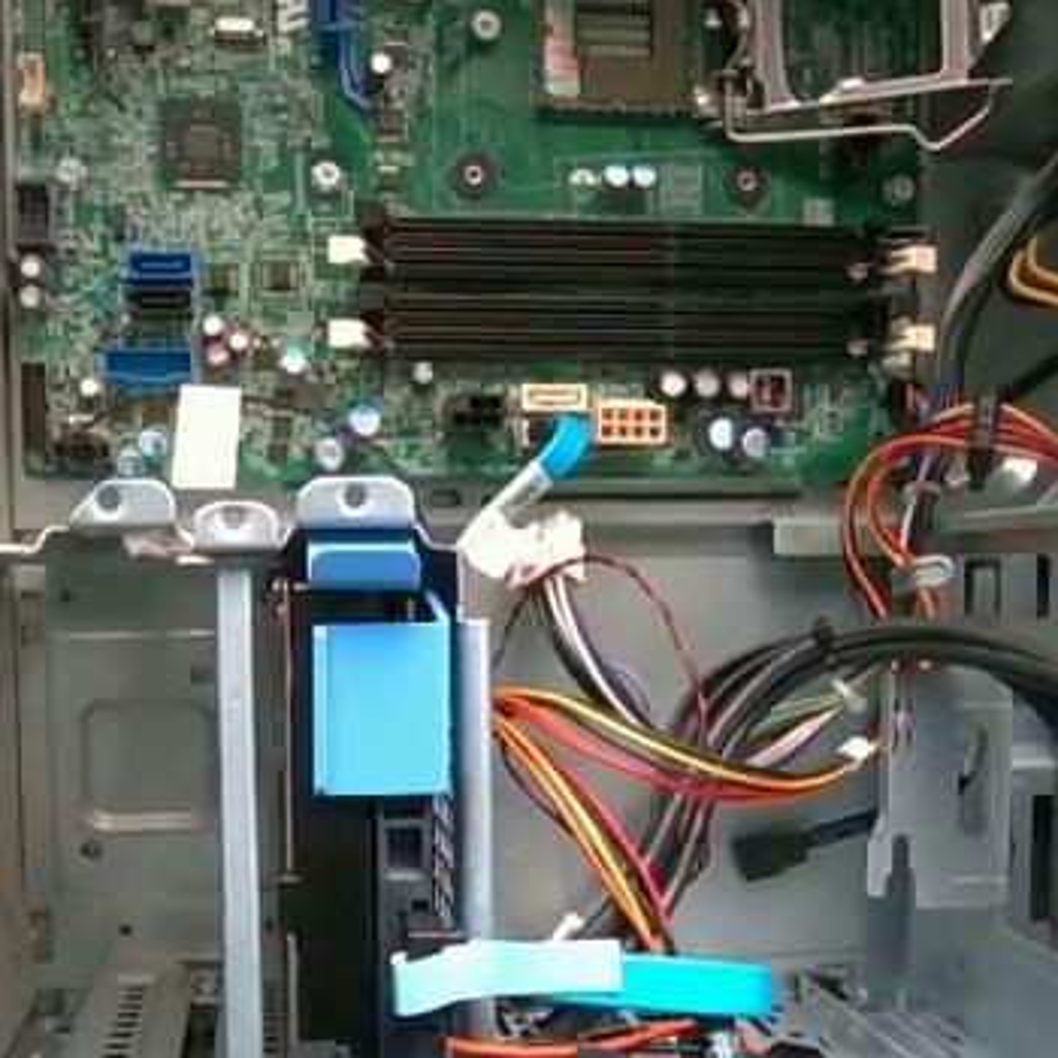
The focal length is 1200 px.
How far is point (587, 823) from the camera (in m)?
0.271
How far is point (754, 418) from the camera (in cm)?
32.3
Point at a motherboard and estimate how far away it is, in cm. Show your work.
Location: (388, 194)
Edges: (13, 194), (914, 194)
Span in pixels = 914 - 13 = 901 px
Real span ~ 23.8 cm
Distance from the camera = focal length * real span / span in pixels = 1200 * 23.8 / 901 = 31.7 cm
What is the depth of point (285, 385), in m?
0.310
